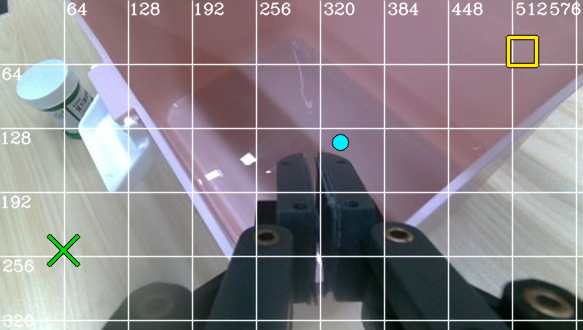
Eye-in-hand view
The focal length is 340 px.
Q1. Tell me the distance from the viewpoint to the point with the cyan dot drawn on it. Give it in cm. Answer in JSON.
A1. {"answer_cm": 25.2}

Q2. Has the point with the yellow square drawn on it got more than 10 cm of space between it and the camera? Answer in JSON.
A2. {"answer": true}

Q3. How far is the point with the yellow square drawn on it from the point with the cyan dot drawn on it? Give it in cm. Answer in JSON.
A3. {"answer_cm": 11.9}

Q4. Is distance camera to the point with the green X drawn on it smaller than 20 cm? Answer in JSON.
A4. {"answer": false}

